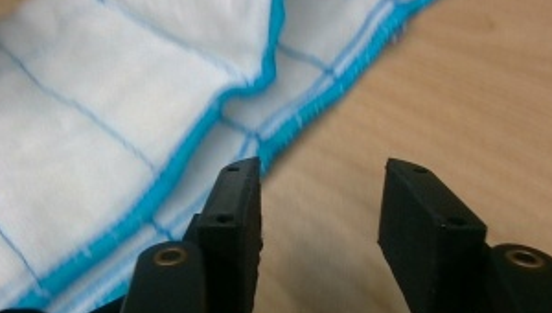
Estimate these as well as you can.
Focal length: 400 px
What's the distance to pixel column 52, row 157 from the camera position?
15.2 centimeters
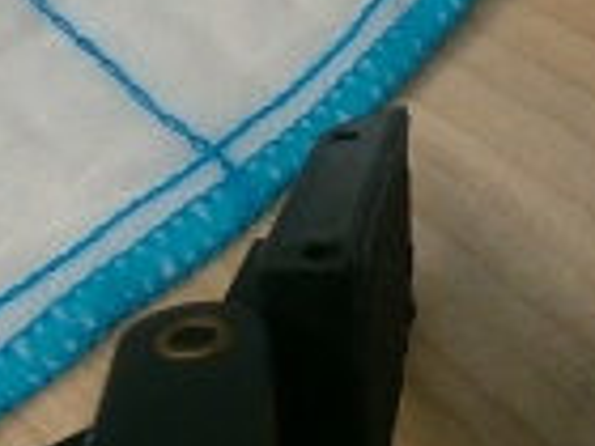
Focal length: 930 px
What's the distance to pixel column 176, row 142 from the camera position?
13.0 centimeters
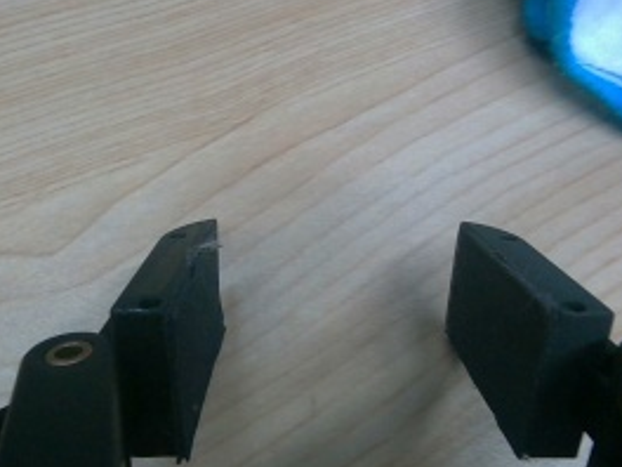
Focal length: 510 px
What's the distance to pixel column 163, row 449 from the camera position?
6.8 centimeters
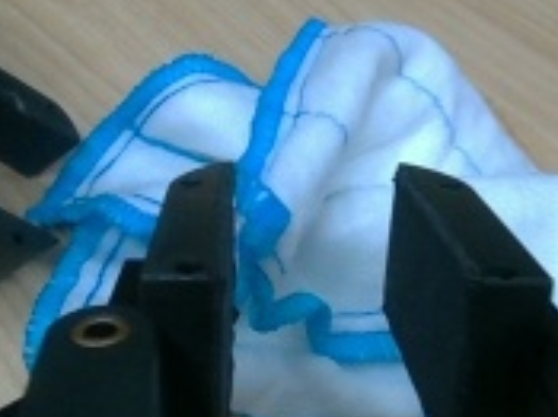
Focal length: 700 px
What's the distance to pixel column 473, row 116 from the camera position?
19.6 centimeters
